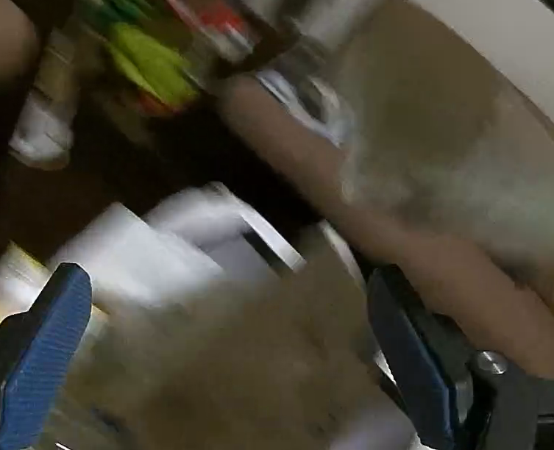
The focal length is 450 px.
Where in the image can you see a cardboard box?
(232, 390)

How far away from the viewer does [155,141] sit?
4.461ft

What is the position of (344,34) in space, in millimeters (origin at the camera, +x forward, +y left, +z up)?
(1670, -280, 737)

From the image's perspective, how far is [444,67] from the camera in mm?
1516

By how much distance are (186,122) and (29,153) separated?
1.519 ft

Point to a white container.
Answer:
(188, 238)

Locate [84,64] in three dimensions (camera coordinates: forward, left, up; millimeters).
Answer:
(1394, 658, 543)

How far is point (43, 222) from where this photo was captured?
1.00m

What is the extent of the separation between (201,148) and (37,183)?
470mm

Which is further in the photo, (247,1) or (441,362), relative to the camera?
(247,1)

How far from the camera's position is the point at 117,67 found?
4.342ft

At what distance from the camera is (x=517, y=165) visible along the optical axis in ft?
4.76

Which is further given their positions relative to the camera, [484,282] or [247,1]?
[247,1]

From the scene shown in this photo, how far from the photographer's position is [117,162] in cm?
132.6

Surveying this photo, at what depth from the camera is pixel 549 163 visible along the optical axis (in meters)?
1.42

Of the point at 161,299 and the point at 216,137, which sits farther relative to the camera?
the point at 216,137

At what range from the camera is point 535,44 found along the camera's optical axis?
1540 mm

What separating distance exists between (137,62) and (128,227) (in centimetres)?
114.5

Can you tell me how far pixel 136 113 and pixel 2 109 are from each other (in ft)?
2.03
